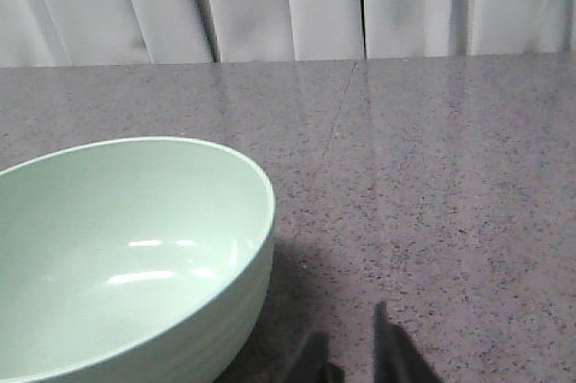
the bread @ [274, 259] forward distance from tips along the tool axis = not in this picture
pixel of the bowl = [97, 284]
